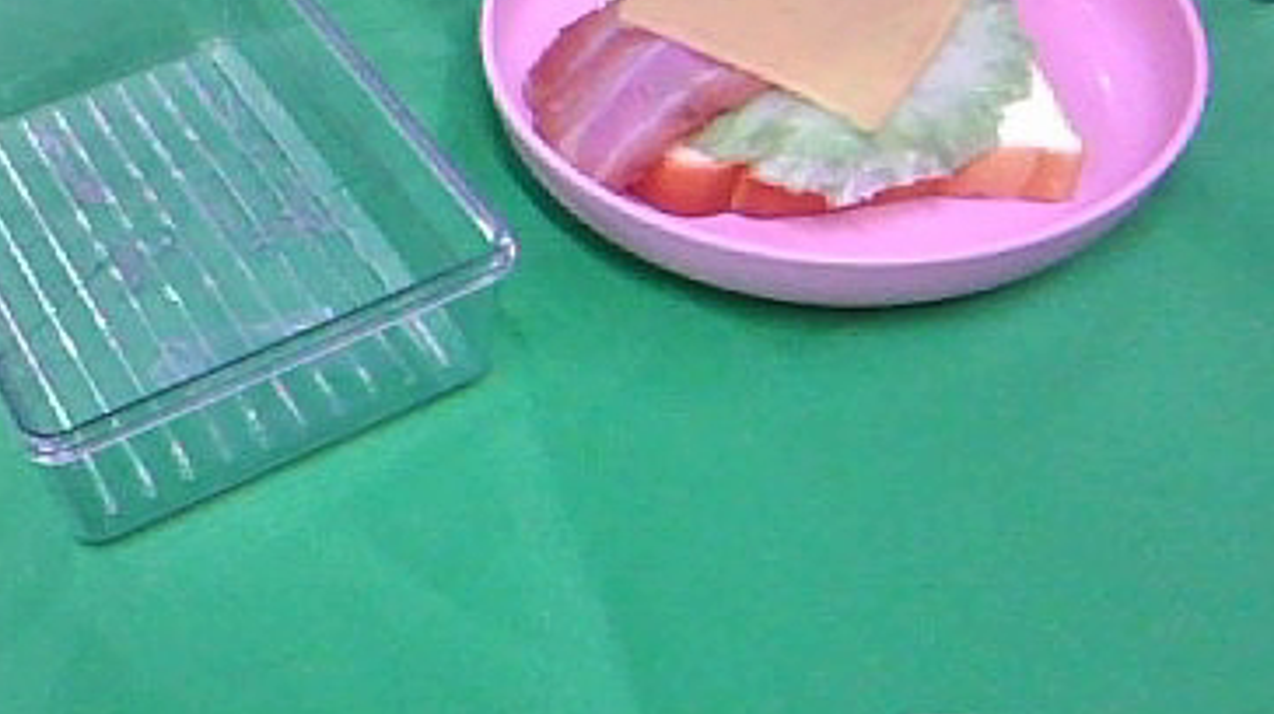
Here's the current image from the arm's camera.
Accounting for perspective, the smaller of the bacon and the sandwich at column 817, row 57 is the bacon.
Since the sandwich won't move, the bacon must go to the right in the image to meet it.
For the sandwich to get to the plate at column 1104, row 5, it must be dragged across the image to the right.
